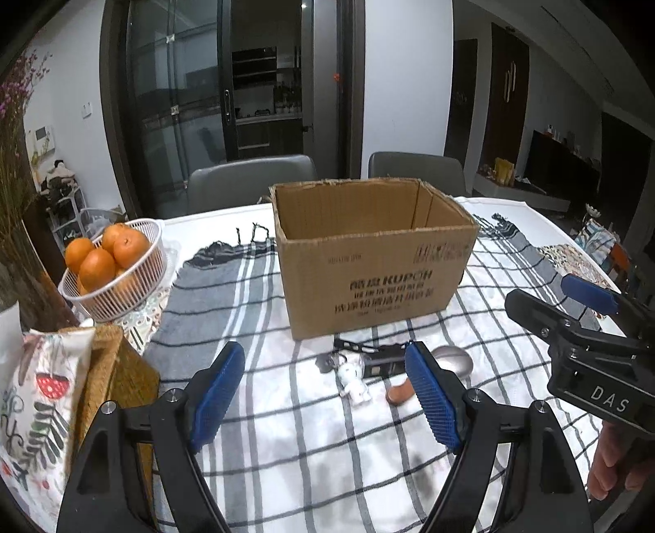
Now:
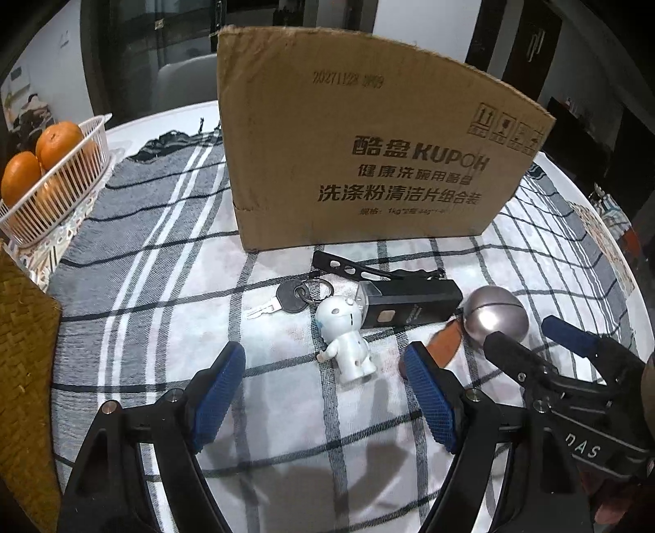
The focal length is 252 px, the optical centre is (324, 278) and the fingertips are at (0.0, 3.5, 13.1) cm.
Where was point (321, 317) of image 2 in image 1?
[340, 373]
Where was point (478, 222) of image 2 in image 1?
[440, 303]
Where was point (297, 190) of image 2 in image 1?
[323, 310]
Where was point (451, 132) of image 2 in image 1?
[403, 266]
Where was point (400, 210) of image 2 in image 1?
[381, 309]
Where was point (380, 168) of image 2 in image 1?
[365, 293]
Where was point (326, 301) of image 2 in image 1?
[342, 365]
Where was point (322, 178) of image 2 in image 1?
[335, 303]
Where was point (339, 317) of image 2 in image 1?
[349, 372]
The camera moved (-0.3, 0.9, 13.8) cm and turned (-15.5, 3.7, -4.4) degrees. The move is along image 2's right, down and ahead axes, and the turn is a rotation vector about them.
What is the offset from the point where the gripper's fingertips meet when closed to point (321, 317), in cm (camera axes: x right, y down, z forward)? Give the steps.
In image 1: (340, 373)
Lens distortion: too large to triangulate
Estimated depth ~ 13.9 cm
Right of the camera = (x - centre x) * depth / focal length = (321 - 324) * 13.9 / 252 = -0.2 cm
Down from the camera = (y - centre y) * depth / focal length = (317 - 278) * 13.9 / 252 = 2.2 cm
From the fingertips = (right, down, depth) - fingertips = (-0.2, 2.2, 13.9) - (0.0, 3.5, 13.1) = (-0.2, -1.3, 0.8) cm
Between the fingers? maybe
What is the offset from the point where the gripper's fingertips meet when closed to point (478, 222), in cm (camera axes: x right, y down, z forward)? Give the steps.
In image 1: (440, 303)
Lens distortion: too large to triangulate
Estimated depth ~ 20.1 cm
Right of the camera ~ 14.5 cm
Down from the camera ~ -5.3 cm
From the fingertips = (right, down, depth) - fingertips = (14.5, -5.3, 20.1) - (0.0, 3.5, 13.1) = (14.5, -8.8, 7.0) cm
Between the fingers? no
